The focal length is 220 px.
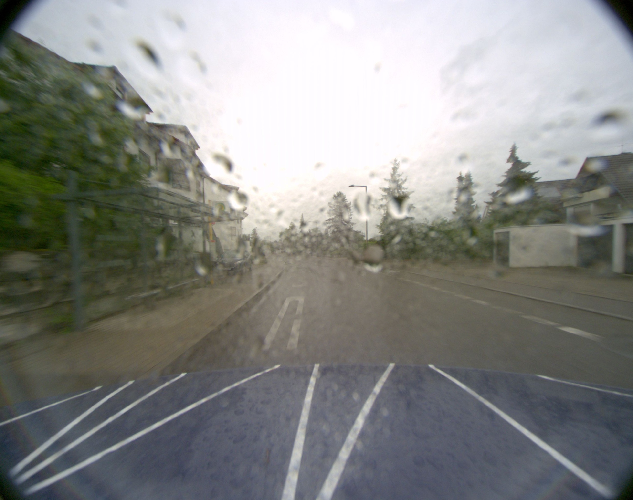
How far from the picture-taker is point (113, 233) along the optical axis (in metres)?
5.47

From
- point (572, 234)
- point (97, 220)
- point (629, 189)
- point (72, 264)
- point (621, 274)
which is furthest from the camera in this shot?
point (629, 189)

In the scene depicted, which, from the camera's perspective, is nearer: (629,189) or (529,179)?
(629,189)

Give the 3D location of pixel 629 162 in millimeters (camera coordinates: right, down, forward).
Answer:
(29576, -8505, 21081)

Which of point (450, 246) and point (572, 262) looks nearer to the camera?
point (572, 262)

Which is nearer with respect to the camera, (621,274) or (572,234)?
(621,274)

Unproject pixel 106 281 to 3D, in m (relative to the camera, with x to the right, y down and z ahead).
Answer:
(-4.54, 0.62, 4.78)

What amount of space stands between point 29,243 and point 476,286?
12.0 meters

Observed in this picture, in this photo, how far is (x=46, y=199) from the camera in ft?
13.2

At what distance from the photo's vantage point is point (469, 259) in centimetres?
2008

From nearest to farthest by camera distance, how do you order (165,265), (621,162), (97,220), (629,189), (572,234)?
(97,220)
(165,265)
(572,234)
(629,189)
(621,162)

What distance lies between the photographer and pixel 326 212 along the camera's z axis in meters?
46.7

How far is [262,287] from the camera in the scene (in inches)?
362

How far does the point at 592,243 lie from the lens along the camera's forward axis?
11.3 m

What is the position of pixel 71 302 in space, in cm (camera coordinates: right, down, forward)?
(-454, 91, 410)

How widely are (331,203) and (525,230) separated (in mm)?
36080

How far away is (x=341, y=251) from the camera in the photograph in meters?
40.0

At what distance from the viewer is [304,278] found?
13018mm

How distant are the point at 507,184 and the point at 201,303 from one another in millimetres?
31938

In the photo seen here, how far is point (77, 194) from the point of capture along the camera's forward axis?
7.38 meters

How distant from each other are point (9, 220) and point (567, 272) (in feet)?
62.9

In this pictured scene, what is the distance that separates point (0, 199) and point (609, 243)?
1962 centimetres

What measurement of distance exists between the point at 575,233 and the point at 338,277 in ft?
43.4
